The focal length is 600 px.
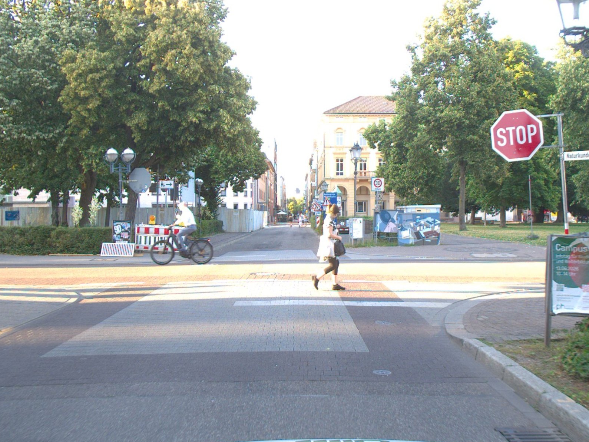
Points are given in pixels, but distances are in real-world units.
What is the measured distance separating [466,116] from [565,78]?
10.0 meters

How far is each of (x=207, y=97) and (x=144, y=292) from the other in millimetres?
13934

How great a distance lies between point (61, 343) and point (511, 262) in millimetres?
13876

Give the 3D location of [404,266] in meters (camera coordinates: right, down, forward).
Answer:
(3.06, 1.19, 16.61)

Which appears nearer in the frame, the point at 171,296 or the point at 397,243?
the point at 171,296

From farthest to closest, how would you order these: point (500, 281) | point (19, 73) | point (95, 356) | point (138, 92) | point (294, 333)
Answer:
point (138, 92) → point (19, 73) → point (500, 281) → point (294, 333) → point (95, 356)

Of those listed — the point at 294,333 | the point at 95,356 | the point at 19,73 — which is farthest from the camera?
the point at 19,73

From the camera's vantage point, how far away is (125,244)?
73.3 ft

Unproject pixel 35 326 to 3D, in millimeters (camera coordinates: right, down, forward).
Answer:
(-3787, 1468, 8861)

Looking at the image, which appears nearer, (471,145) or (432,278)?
(432,278)

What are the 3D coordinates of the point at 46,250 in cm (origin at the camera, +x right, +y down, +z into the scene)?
(-914, 104, 2233)

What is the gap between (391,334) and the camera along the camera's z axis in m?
7.82

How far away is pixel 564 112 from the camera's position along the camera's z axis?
27120 millimetres

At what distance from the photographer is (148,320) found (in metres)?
9.00

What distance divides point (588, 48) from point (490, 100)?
105 feet

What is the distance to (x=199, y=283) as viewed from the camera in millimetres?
13292

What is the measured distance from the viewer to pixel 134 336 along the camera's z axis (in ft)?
25.9

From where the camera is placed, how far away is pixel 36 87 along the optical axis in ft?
78.2

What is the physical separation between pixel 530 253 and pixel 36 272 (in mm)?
16190

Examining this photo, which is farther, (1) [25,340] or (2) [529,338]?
(1) [25,340]

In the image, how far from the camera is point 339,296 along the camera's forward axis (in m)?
11.0

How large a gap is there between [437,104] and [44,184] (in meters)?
26.2

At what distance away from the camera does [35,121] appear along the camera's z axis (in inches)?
988
